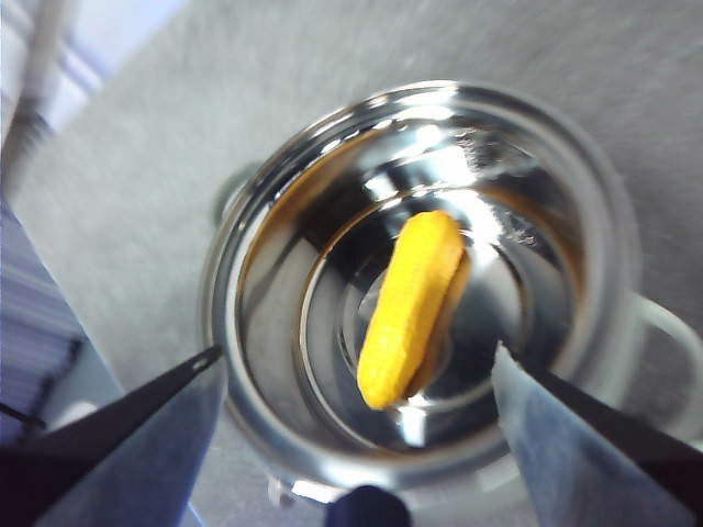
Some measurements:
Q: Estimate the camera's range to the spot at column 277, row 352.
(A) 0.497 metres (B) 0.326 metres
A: B
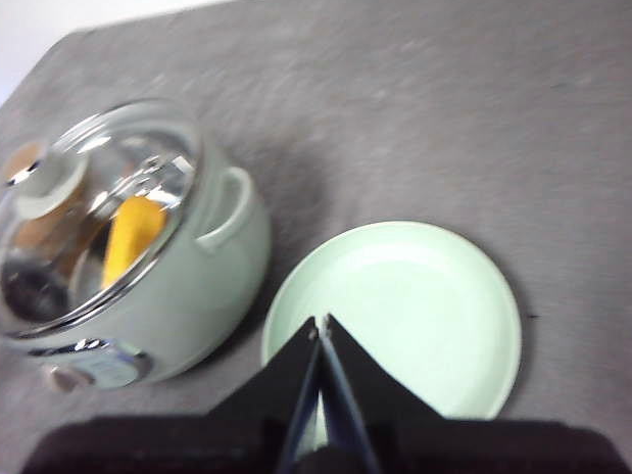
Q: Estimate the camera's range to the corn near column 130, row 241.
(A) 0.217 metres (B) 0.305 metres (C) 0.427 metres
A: C
